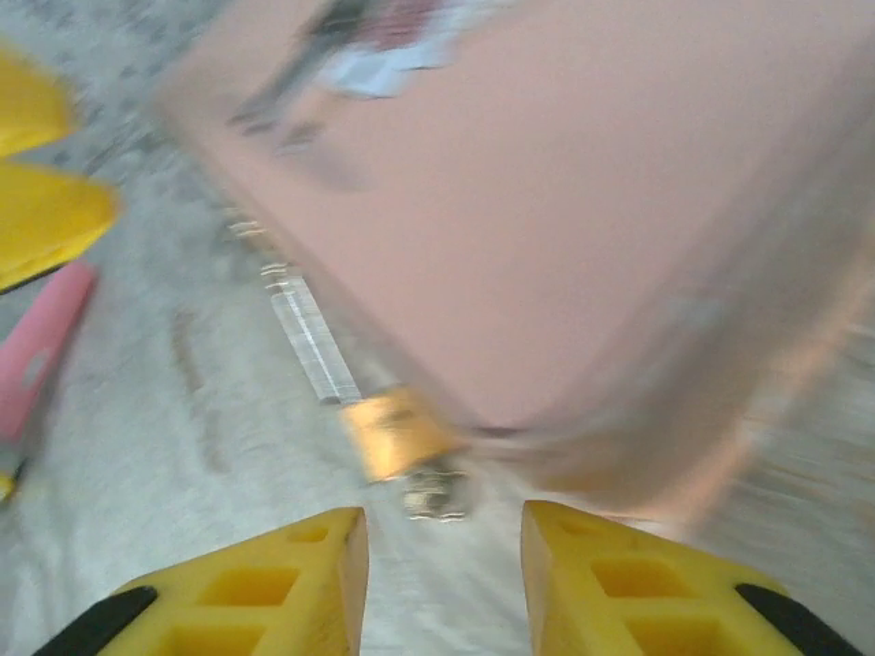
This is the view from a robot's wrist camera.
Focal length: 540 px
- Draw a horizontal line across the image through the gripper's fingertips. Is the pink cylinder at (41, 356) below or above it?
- Above.
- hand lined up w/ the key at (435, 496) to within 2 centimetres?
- No.
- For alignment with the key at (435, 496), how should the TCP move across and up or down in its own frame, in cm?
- Left: 0.2 centimetres; down: 4.7 centimetres.
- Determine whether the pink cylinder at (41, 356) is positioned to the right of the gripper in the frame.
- No.
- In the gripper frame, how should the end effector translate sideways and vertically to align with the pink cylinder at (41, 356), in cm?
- Left: 24.7 centimetres; down: 8.3 centimetres.
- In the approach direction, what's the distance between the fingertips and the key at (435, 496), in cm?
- 6.0 centimetres.
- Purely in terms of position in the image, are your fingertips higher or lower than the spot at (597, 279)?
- Lower.
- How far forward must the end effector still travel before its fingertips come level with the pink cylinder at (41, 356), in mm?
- 221 millimetres.
